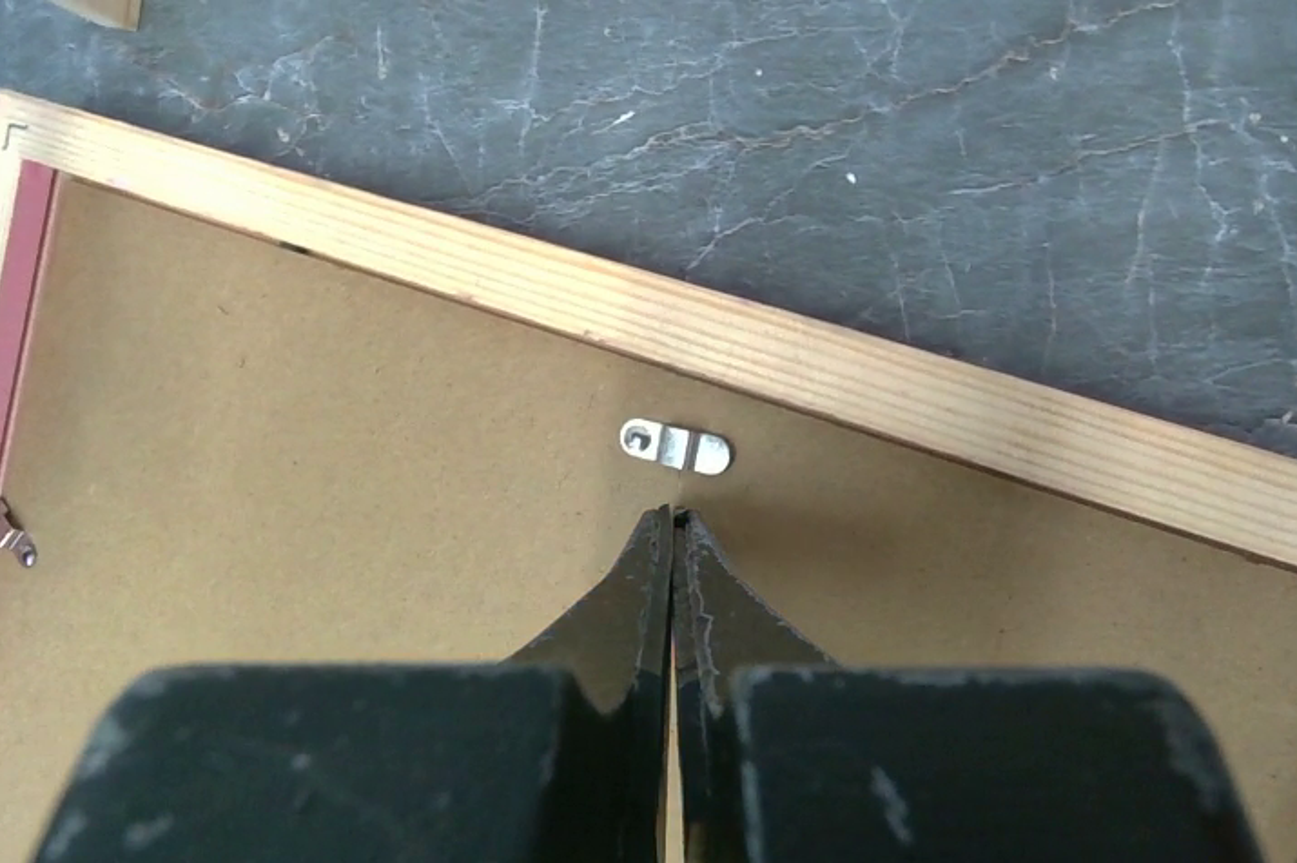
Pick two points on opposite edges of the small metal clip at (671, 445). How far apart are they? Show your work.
Actual size ≈ 2.4 cm
Endpoints: (621, 435), (731, 459)
Size in pixels = √((731 − 621)² + (459 − 435)²) = 113 px
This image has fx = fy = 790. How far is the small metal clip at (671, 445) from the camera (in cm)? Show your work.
Distance from the camera = focal length × actual size / size in pixels = 790 × 2.4 / 113 = 16.8 cm
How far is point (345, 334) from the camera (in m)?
0.180
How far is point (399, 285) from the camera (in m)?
0.175
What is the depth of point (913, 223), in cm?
14.9
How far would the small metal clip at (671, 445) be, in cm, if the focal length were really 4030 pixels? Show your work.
Distance from the camera = focal length × actual size / size in pixels = 4030 × 2.4 / 113 = 85.6 cm
